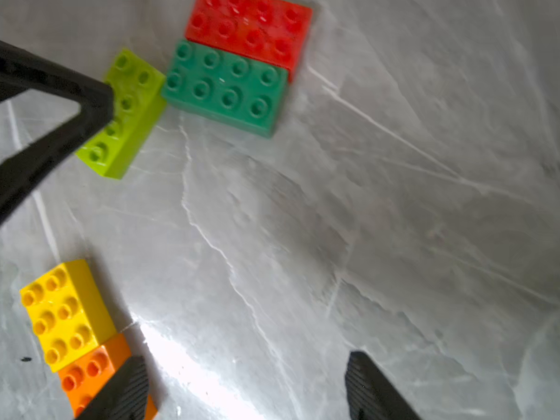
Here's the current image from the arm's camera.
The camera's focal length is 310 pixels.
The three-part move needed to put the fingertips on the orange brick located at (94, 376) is 0.078 m left, 0.068 m down and 0.046 m forward.
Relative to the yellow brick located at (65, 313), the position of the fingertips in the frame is lower.
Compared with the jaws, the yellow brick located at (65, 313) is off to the left.
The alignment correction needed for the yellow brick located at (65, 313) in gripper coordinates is 0.098 m left and 0.045 m down.
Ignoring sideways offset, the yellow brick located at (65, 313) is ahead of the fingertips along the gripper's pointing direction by 0.065 m.
